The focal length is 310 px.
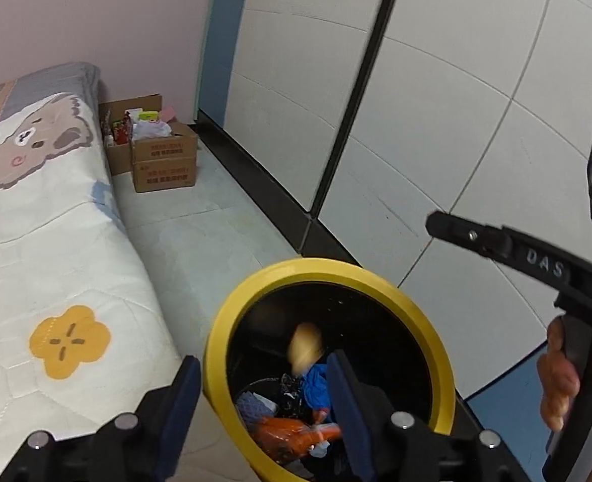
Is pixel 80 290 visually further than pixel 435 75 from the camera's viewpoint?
No

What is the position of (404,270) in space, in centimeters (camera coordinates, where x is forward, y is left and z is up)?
(80.2, -29.7, -7.4)

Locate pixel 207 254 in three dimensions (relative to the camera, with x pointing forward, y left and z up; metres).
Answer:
(1.081, 0.318, -0.045)

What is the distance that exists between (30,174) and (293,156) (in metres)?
0.894

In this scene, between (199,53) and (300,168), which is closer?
(300,168)

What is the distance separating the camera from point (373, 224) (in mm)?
862

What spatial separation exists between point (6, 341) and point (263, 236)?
42.99 inches

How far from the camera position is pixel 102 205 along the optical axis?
0.884 ft

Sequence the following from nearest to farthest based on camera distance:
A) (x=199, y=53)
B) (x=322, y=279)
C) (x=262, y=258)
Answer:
(x=322, y=279)
(x=262, y=258)
(x=199, y=53)

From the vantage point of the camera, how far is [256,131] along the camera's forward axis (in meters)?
1.233

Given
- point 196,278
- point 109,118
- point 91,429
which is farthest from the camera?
point 109,118

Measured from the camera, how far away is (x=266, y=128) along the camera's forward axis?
117.4 cm

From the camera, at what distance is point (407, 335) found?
360 millimetres

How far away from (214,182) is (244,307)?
1235 millimetres

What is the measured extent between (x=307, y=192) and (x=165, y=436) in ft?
3.373

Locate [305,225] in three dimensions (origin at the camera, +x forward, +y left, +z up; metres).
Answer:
(1.122, -0.036, 0.056)

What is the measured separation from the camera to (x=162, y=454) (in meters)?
0.059

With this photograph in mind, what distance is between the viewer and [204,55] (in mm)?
1445

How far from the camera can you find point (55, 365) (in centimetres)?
15.3

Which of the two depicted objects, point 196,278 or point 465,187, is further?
point 196,278

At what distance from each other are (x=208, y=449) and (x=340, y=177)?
0.857m

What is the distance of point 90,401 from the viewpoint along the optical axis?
0.476ft

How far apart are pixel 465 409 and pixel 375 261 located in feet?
1.646
